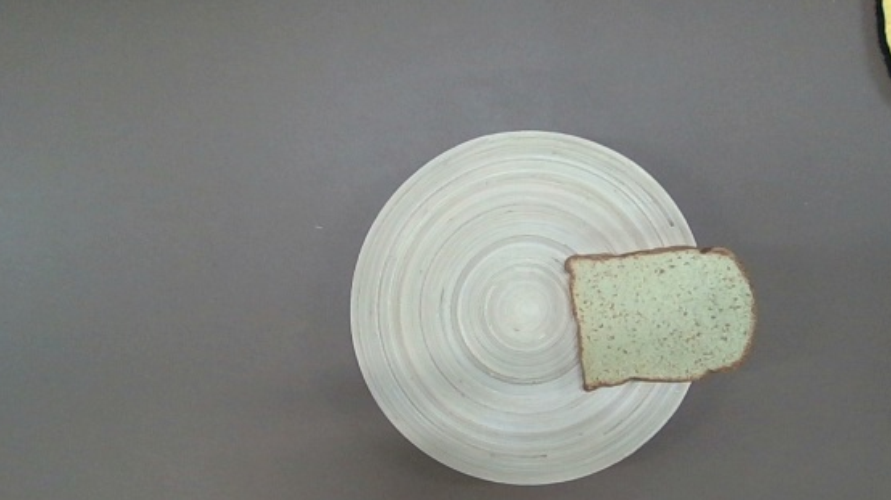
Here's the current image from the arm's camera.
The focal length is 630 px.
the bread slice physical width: 13.6cm
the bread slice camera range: 49.9cm
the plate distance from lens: 54.9cm
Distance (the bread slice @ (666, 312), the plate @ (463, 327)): 17.1cm
